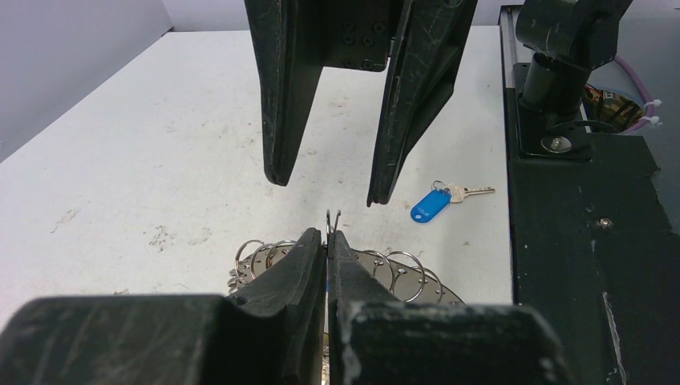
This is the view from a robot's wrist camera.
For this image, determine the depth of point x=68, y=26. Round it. approx. 62 centimeters
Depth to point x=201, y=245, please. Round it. approx. 36 centimeters
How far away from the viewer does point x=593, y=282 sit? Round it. approx. 28 centimeters
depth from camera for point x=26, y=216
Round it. approx. 43 centimeters
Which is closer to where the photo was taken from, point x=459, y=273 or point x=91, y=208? point x=459, y=273
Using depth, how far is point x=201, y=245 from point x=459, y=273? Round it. approx. 25 centimeters
